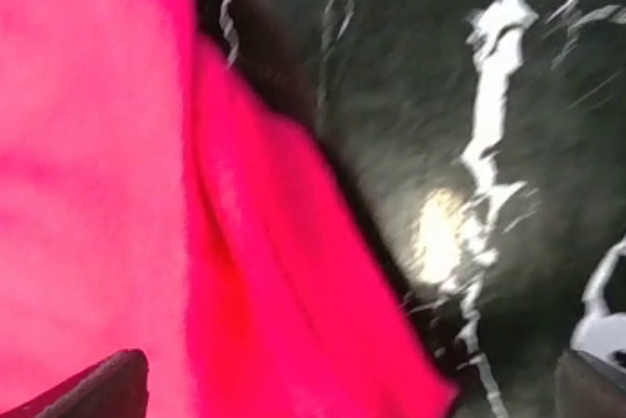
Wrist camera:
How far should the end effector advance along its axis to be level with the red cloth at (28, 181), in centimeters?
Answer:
6
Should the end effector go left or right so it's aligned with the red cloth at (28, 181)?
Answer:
left
